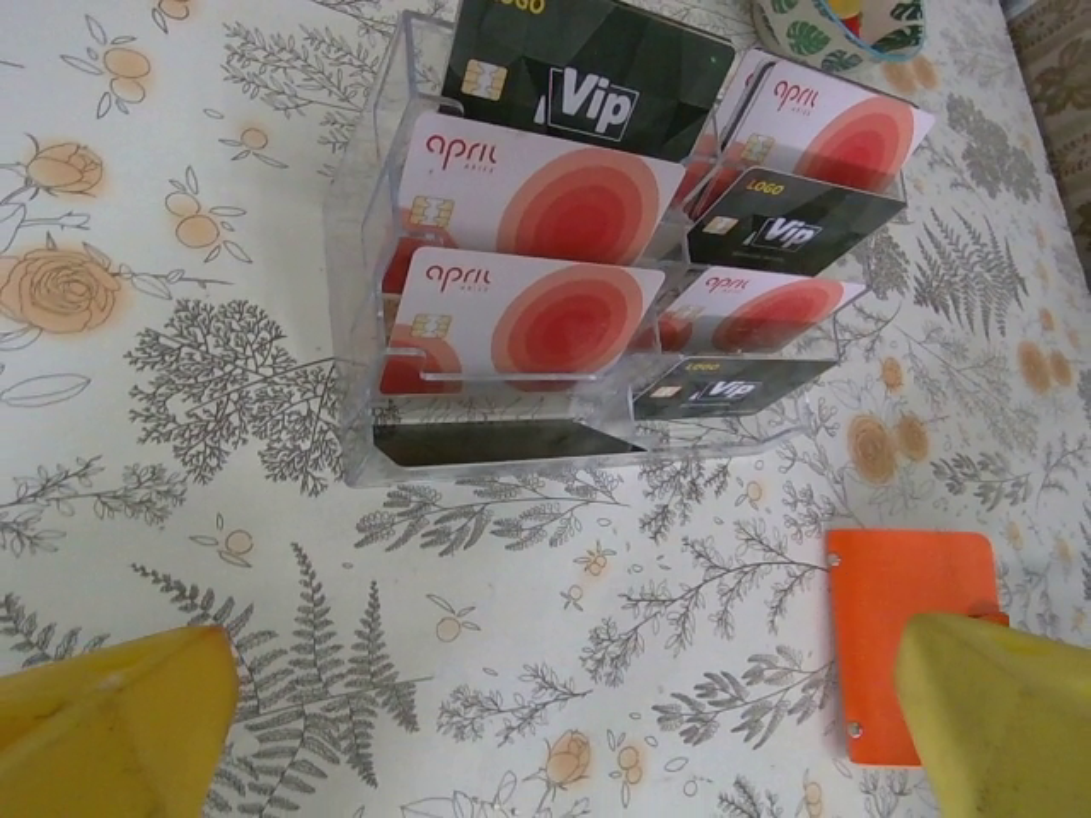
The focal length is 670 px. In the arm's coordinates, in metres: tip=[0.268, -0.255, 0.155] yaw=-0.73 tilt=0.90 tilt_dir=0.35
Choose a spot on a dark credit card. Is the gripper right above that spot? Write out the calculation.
Dark credit card: at (600, 72)
Where the gripper would land: (334, 639)
Offset right in the image ≈ 0.034 m
Offset up in the image ≈ 0.150 m
Image right, in the arm's axes = (cos(yaw), sin(yaw)) = (cos(-0.73), sin(-0.73)) = (0.745, -0.667)
Image up, in the arm's axes = (-sin(yaw), cos(yaw)) = (0.667, 0.745)
Move = offset right × image right + offset up × image up = 0.034 × (0.745, -0.667) + 0.150 × (0.667, 0.745) = (0.125, 0.089) m
Goal = tip + move = (0.268, -0.255) + (0.125, 0.089) = (0.393, -0.166) m
Distance to move = √(0.125² + 0.089²) = 0.153 m
Lined up (within 0.02 m)? 0.153 ≥ 0.02, so no
